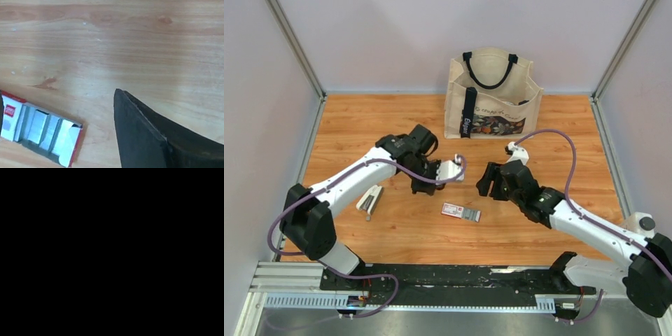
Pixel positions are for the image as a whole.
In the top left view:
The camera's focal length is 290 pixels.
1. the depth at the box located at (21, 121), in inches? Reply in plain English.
In this image, the depth of the box located at (21, 121) is roughly 9.8in.
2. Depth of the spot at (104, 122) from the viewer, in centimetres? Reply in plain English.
Along the camera's viewing axis, the spot at (104, 122) is 24.4cm out.
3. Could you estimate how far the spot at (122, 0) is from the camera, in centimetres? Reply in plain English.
The z-distance from the camera to the spot at (122, 0) is 22.8cm.
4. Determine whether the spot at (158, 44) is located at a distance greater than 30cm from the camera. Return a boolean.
false
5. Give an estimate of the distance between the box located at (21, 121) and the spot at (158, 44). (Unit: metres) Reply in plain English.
The real-world distance between the box located at (21, 121) and the spot at (158, 44) is approximately 0.134m.
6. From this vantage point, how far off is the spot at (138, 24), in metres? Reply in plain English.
Measured from the camera, the spot at (138, 24) is 0.228m away.
